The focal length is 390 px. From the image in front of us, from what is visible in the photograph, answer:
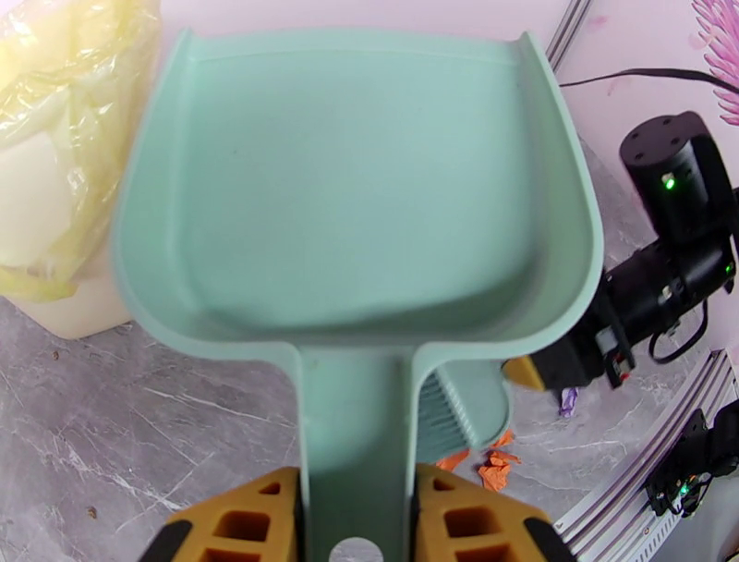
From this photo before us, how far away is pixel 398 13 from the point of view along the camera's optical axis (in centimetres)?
50.4

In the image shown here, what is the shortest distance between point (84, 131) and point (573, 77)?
35.45 inches

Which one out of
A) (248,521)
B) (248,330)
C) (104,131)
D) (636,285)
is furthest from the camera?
(636,285)

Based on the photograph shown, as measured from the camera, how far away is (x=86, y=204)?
169 millimetres

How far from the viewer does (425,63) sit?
12.5cm

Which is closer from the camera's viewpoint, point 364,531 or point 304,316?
point 364,531

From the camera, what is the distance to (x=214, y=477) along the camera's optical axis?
0.952ft

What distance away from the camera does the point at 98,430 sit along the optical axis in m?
0.282

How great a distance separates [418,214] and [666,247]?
18.5cm

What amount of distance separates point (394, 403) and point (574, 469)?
39.6 cm

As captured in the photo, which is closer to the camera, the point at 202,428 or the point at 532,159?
the point at 532,159

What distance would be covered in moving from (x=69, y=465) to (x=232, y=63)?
14.56 inches

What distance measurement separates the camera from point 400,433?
0.073 m

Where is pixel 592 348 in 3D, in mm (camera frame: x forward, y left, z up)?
(223, -156, -40)

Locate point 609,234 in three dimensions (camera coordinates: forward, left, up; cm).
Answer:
(52.9, -40.6, 8.8)

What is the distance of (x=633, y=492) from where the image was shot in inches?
13.26

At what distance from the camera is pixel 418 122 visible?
120 mm

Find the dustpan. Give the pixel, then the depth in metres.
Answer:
[352, 204], 0.116 metres
